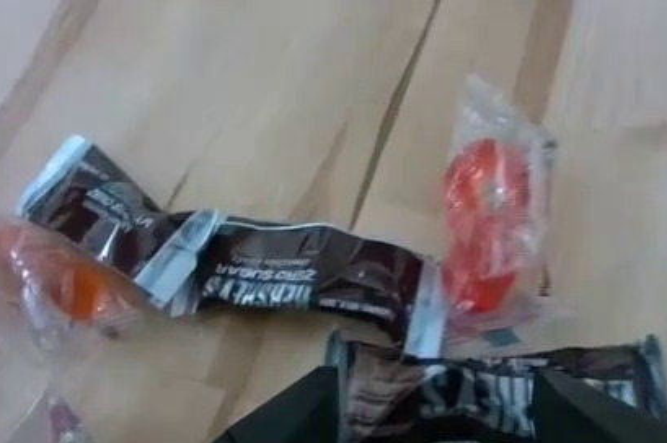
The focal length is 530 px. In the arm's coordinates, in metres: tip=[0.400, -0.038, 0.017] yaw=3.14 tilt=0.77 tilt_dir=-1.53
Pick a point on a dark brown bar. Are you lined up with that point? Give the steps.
Dark brown bar: at (491, 399)
Where the gripper would land if it went straight down: (436, 400)
Error right in the image ≈ 0.012 m
Error up in the image ≈ 0.000 m
Image right, in the arm's axes = (cos(yaw), sin(yaw)) = (cos(3.14), sin(3.14)) = (-1.000, 0.002)
Image up, in the arm's axes = (-sin(yaw), cos(yaw)) = (-0.002, -1.000)
Move = error right · image right + error up · image up = 0.012 · (-1.000, 0.002) + 0.000 · (-0.002, -1.000) = (-0.012, 0.000) m
Target = tip + move = (0.400, -0.038) + (-0.012, 0.000) = (0.388, -0.038) m
Distance to move = √((-0.012)² + 0.000²) = 0.012 m
Lined up (within 0.02 m)? 0.012 < 0.02, so yes
